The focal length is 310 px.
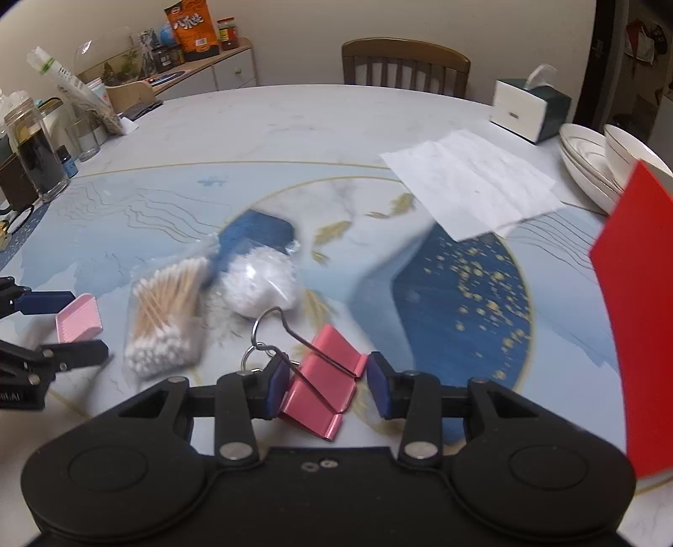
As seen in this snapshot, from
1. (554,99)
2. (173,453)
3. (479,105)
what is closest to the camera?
(173,453)

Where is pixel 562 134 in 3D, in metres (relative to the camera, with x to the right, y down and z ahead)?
(0.281, -0.186, 0.269)

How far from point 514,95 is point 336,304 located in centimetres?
40.5

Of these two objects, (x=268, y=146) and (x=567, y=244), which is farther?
(x=268, y=146)

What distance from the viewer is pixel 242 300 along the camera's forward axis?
175 millimetres

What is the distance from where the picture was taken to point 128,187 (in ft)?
1.050

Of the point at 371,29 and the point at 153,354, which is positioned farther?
the point at 371,29

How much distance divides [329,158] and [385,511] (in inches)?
12.74

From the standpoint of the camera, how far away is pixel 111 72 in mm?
586

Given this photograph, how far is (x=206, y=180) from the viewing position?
0.305 metres

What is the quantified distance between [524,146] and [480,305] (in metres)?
0.307

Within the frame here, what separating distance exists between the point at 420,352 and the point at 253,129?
0.362 m

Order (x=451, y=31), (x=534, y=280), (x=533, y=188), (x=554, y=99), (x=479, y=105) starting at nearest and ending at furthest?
1. (x=534, y=280)
2. (x=533, y=188)
3. (x=554, y=99)
4. (x=479, y=105)
5. (x=451, y=31)

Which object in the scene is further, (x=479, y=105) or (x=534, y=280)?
(x=479, y=105)

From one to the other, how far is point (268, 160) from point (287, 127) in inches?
3.63

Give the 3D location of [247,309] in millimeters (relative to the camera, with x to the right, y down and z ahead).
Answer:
(-48, 13, 177)

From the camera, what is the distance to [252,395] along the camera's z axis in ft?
0.310

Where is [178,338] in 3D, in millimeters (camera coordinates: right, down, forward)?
(-86, 29, 161)

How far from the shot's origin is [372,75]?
0.956 m

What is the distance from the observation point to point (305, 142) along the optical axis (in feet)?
1.120

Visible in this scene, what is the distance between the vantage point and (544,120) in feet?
1.038

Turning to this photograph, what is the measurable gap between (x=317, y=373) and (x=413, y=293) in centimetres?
9.4

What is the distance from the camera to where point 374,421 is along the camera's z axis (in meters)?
0.149
